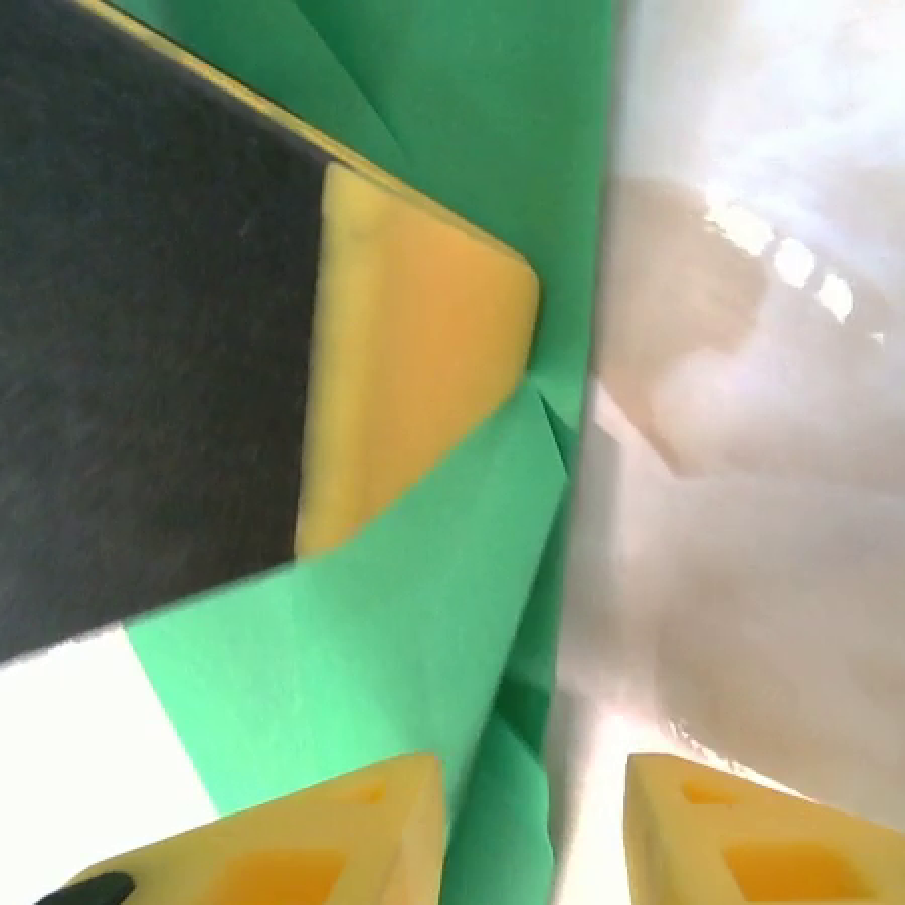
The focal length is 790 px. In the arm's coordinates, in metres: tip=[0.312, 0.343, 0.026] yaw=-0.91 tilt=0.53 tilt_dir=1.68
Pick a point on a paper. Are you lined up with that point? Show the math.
Paper: pixel (471, 584)
Going straight down, the gripper lands at: (592, 728)
Gap right in the image ≈ -0.018 m
Gap up in the image ≈ 0.019 m
Image right, in the arm's axes = (cos(yaw), sin(yaw)) = (cos(-0.91), sin(-0.91)) = (0.614, -0.790)
Image up, in the arm's axes = (-sin(yaw), cos(yaw)) = (0.790, 0.614)
Move = gap right × image right + gap up × image up = -0.018 × (0.614, -0.790) + 0.019 × (0.790, 0.614) = (0.004, 0.026) m
Goal = tip + move = (0.312, 0.343) + (0.004, 0.026) = (0.316, 0.369) m
Length of the move = √(0.004² + 0.026²) = 0.026 m
Lined up (within 0.02 m)? 0.026 ≥ 0.02, so no
